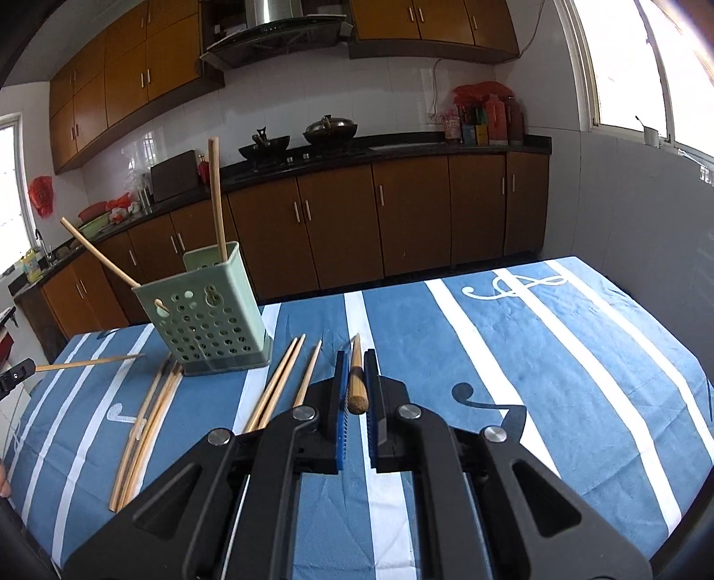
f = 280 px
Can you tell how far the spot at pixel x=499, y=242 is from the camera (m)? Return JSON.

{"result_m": 1.58}

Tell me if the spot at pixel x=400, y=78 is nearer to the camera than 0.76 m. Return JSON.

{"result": false}

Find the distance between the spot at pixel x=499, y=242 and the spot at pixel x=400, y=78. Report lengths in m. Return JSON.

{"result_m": 1.34}

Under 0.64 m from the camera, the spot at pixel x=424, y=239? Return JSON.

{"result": false}

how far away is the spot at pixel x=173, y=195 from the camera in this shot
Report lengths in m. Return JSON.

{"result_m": 1.64}

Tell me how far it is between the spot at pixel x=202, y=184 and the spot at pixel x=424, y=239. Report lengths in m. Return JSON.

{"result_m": 1.57}

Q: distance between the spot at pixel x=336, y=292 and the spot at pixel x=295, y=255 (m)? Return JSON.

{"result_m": 0.35}

